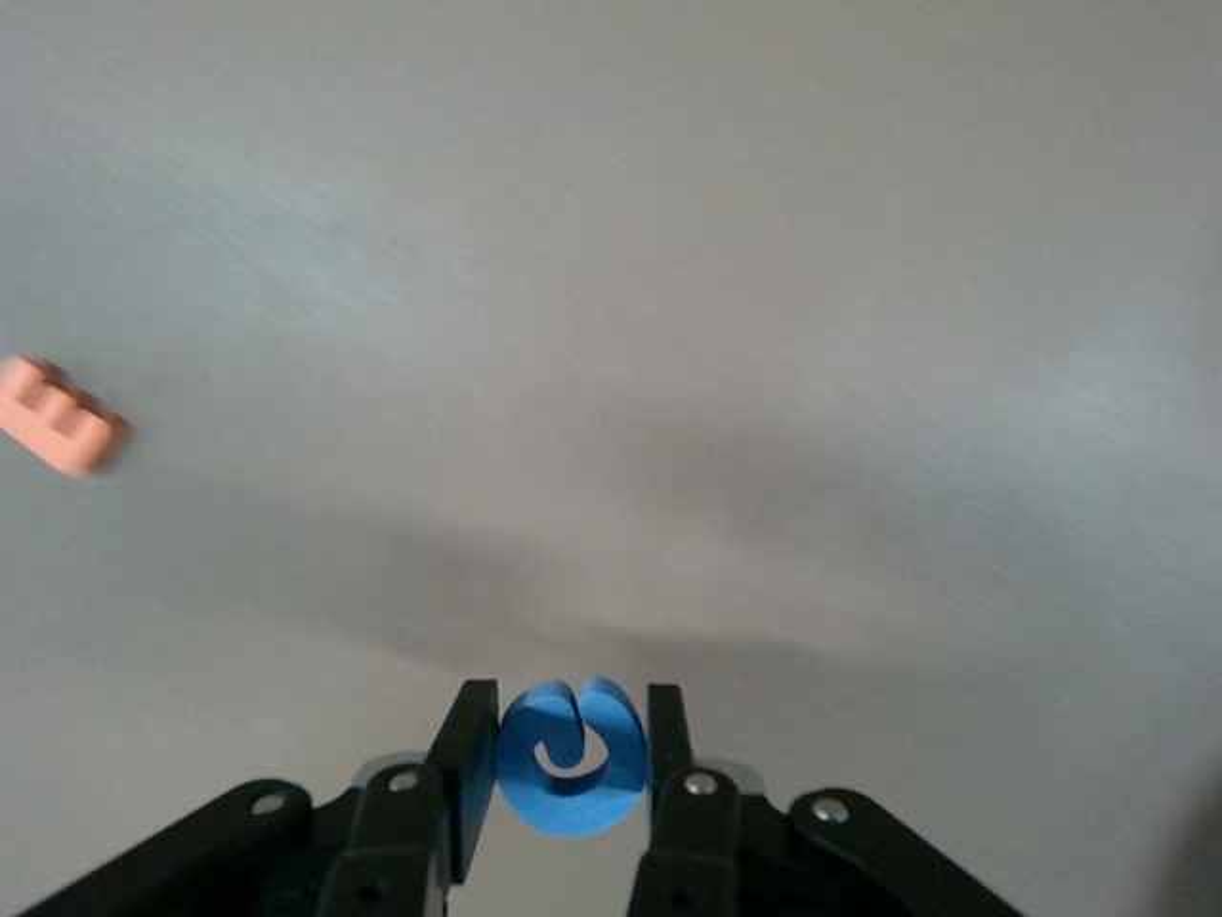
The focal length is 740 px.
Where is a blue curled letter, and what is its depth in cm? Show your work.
Pixel: (587, 803)
Edges: (571, 690), (571, 835)
Size in pixels = 835 − 690 = 145 px
Physical size ≈ 2.9 cm
Distance from the camera = focal length × physical size / size in pixels = 740 × 2.9 / 145 = 14.8 cm
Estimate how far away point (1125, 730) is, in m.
0.223
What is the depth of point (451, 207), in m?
0.206
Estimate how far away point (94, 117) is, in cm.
20.4
